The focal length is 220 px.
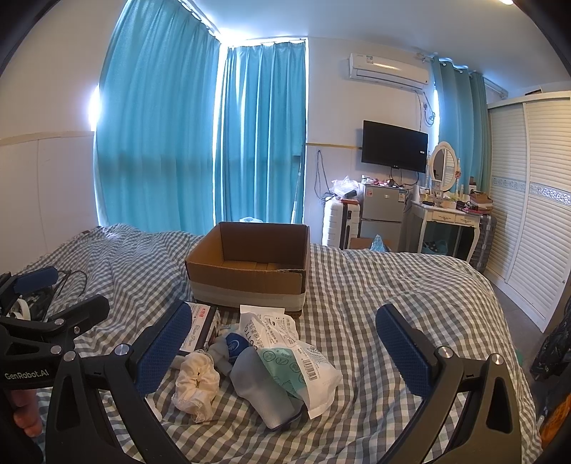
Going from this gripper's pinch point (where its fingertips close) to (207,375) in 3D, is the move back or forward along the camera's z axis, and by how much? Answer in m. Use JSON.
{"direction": "forward", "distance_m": 0.098}

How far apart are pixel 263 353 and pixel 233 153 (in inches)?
90.72

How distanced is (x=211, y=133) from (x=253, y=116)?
487mm

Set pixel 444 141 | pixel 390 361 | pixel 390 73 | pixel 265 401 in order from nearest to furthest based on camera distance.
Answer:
pixel 265 401 < pixel 390 361 < pixel 390 73 < pixel 444 141

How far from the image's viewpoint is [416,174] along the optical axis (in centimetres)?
190.6

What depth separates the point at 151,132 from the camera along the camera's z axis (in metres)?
1.13

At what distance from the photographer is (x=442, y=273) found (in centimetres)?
45.6

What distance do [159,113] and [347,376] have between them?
167.7cm

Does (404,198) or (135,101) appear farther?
(404,198)

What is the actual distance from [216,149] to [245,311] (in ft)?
7.30

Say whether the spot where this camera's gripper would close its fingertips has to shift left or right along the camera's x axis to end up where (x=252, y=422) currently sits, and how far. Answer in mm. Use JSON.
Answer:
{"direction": "left", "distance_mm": 42}

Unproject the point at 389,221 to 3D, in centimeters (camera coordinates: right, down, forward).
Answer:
(91.1, -16.4, 177.4)

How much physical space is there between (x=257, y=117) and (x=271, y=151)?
0.41 meters

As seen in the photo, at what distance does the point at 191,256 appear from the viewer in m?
0.39

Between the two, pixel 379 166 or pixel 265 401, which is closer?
pixel 265 401

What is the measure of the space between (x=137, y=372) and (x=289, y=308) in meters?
0.34

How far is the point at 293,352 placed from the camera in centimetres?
21.9

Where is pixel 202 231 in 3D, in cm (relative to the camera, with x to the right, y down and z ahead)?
(-79.7, -8.2, 202.4)

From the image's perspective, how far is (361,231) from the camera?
6.011ft

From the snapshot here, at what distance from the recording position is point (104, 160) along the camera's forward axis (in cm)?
82.4

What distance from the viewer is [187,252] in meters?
0.62

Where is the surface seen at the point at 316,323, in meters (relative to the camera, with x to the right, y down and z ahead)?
(0.059, 0.156, 0.390)

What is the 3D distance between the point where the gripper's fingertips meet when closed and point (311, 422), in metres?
0.21

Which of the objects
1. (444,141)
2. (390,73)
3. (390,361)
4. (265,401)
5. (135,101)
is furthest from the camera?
(444,141)

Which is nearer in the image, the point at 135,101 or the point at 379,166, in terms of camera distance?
the point at 135,101

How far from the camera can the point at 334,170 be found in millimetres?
2061

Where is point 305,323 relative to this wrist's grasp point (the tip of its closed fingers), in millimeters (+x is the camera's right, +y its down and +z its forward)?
(36, 119, 261)
